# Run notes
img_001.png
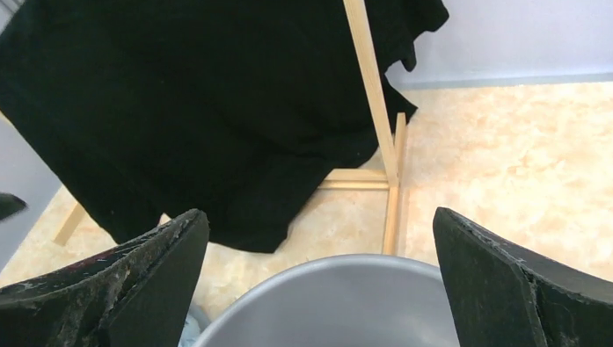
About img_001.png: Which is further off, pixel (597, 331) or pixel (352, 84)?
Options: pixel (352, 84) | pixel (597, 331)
pixel (352, 84)

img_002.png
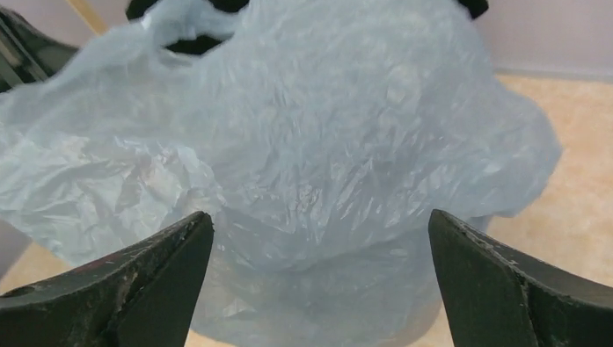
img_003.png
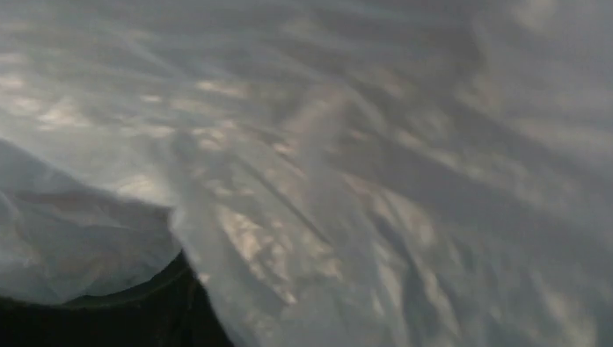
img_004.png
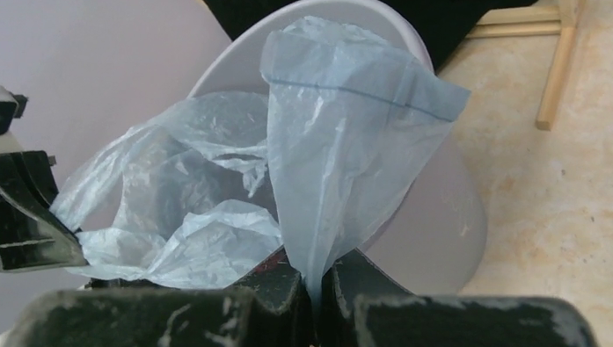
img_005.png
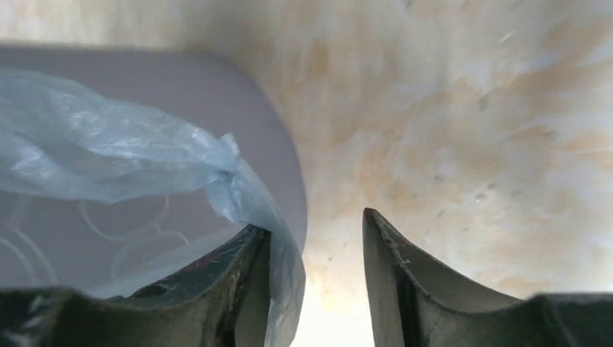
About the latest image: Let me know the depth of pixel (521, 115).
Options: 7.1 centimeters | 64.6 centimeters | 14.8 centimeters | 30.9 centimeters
14.8 centimeters

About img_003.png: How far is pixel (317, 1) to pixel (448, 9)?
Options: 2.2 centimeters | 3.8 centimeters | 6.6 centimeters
6.6 centimeters

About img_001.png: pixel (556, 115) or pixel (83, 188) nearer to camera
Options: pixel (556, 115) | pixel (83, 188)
pixel (83, 188)

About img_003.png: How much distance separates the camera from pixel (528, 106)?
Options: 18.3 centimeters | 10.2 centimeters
18.3 centimeters

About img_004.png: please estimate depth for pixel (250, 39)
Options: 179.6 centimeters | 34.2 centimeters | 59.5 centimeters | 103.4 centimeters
34.2 centimeters

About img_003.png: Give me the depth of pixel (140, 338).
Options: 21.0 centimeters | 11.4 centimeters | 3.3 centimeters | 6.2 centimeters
6.2 centimeters

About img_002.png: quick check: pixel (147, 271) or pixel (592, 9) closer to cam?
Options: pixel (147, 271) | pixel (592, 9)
pixel (147, 271)

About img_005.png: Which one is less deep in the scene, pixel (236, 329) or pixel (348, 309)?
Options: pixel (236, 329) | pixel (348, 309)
pixel (236, 329)

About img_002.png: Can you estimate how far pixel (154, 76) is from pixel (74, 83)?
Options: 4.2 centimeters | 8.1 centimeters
4.2 centimeters

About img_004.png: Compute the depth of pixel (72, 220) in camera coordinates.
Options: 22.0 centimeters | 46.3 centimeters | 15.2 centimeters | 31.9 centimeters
31.9 centimeters

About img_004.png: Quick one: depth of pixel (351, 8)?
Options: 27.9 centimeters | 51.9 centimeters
27.9 centimeters

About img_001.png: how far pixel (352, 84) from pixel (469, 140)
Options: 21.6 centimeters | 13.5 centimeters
21.6 centimeters

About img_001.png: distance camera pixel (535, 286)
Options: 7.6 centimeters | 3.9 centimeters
7.6 centimeters

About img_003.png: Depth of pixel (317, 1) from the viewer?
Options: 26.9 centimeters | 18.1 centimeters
18.1 centimeters

